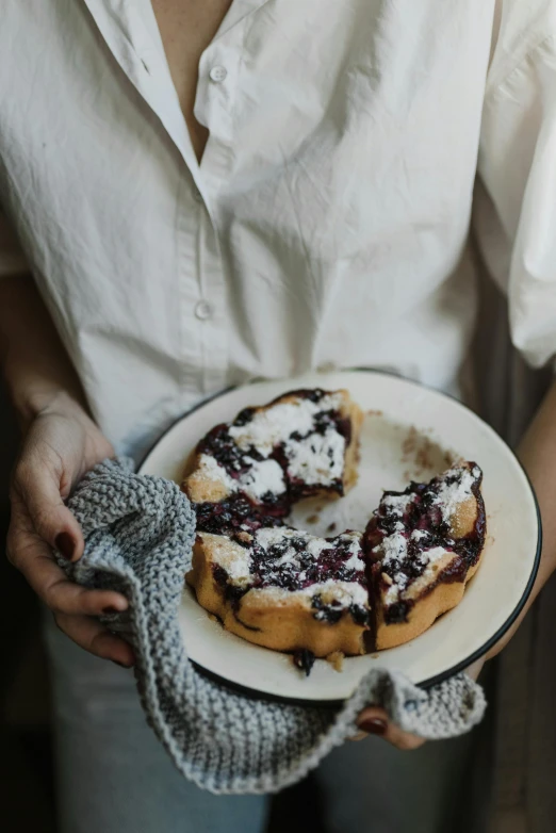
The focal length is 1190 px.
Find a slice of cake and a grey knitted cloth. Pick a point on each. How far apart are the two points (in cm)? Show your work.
Slice of cake: at (423, 552), depth ~ 69.6 cm
Grey knitted cloth: at (191, 698), depth ~ 65.0 cm
Difference across the image ~ 15.2 cm
Depth difference = 69.6 - 65.0 = 4.6 cm
Total distance = sqrt(difference across the image**2 + depth difference**2) = sqrt(15.2**2 + 4.6**2) = 15.9 cm
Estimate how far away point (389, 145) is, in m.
0.727
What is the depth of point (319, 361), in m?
0.832
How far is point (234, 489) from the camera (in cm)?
75.9
